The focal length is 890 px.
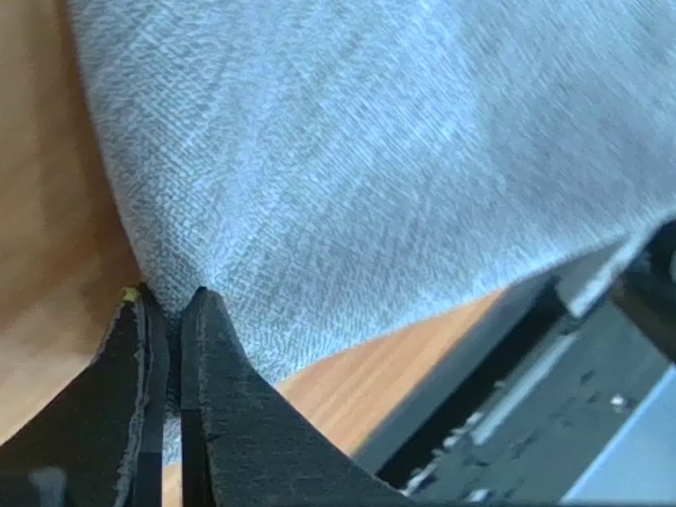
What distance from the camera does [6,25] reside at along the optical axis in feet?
0.38

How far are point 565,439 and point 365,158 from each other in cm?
22.2

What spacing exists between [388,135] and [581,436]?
0.23m

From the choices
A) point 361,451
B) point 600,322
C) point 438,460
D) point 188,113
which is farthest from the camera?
point 600,322

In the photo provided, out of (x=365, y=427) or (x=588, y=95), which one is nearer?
(x=588, y=95)

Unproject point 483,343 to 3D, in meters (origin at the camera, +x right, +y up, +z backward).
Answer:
(0.044, -0.028, -0.297)

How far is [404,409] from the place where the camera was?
0.27 meters

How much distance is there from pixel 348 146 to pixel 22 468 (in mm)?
115

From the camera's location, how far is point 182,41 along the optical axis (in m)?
0.14

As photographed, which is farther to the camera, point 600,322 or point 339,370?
point 600,322

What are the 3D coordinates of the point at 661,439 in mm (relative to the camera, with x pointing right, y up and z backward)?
(156, -91, -477)

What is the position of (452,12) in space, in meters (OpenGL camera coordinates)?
(0.023, 0.050, -0.185)

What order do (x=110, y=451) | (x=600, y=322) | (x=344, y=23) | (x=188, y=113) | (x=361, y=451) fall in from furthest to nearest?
(x=600, y=322) > (x=361, y=451) > (x=344, y=23) > (x=188, y=113) > (x=110, y=451)

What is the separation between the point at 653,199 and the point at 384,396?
0.295 ft

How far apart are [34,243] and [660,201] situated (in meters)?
0.18

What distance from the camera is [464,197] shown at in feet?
0.68

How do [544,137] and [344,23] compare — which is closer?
[344,23]

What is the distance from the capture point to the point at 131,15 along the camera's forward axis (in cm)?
12.8

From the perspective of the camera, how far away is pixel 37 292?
0.14m

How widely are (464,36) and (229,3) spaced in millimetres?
65

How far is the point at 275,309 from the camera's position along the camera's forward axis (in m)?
0.18

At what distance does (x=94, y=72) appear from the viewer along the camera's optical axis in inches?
5.01

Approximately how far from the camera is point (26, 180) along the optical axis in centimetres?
13.2
